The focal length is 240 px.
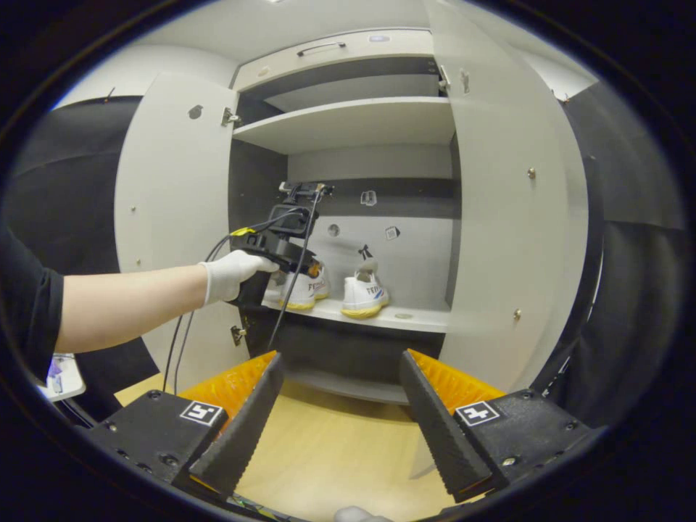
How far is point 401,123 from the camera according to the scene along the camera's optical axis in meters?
0.416

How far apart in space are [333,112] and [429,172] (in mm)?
326

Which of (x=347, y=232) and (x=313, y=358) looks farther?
(x=347, y=232)

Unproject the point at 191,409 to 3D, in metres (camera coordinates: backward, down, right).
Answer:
(-0.057, 0.068, -0.063)

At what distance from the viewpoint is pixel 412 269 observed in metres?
0.639

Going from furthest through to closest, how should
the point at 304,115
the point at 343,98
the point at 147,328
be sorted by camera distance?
the point at 343,98
the point at 304,115
the point at 147,328

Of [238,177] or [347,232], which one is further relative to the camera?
[347,232]

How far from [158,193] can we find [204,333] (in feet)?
1.077

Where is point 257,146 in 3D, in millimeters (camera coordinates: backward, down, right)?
(-525, -360, -245)

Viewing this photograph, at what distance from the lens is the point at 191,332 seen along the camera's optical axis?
36.5 centimetres

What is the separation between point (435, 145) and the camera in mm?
540

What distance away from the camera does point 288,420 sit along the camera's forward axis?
0.431m

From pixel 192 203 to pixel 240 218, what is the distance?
0.154 m

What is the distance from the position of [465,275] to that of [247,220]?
503 mm

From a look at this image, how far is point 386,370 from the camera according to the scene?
0.504 meters

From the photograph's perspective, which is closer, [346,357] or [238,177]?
[238,177]

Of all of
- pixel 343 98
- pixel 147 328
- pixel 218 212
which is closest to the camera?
pixel 147 328

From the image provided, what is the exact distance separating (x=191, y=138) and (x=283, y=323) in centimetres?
66.7

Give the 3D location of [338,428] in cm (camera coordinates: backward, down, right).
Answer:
(-41.5, 45.2, -1.9)

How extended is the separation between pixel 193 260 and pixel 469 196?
0.492 metres

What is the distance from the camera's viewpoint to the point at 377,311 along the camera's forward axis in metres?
0.418

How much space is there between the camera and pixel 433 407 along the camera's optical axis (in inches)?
3.19

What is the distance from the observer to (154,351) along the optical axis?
274 mm
